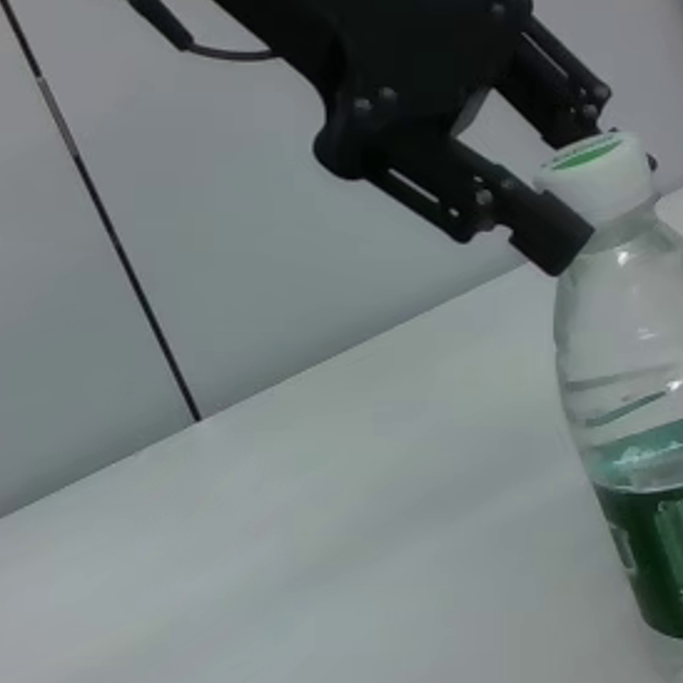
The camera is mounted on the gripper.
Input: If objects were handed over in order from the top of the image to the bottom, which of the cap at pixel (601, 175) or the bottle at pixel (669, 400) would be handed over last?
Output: the bottle
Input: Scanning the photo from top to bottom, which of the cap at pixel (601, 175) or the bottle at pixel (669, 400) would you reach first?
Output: the cap
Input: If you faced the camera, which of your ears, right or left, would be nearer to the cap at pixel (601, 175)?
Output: left
